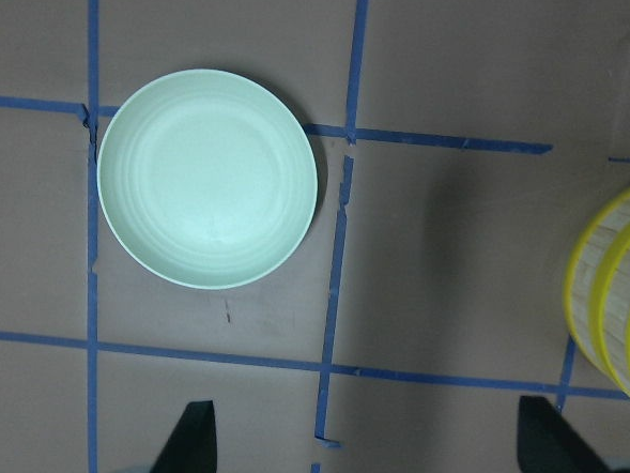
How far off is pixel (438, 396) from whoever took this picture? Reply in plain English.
The range from the camera to pixel (438, 396) is 20.5 inches.
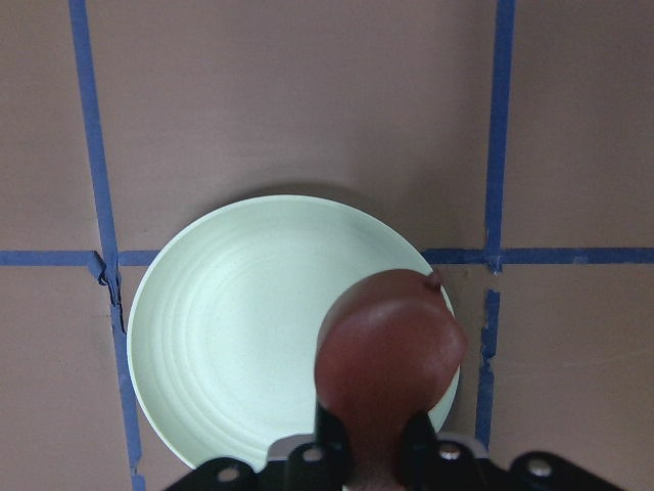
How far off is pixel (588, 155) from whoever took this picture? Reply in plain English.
The range from the camera to pixel (588, 155) is 10.9 inches.
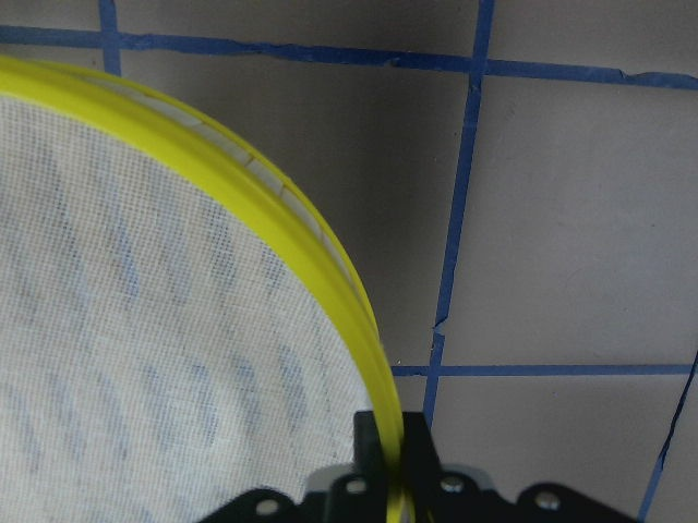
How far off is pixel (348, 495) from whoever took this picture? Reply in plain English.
The range from the camera to pixel (348, 495) is 4.3 inches.
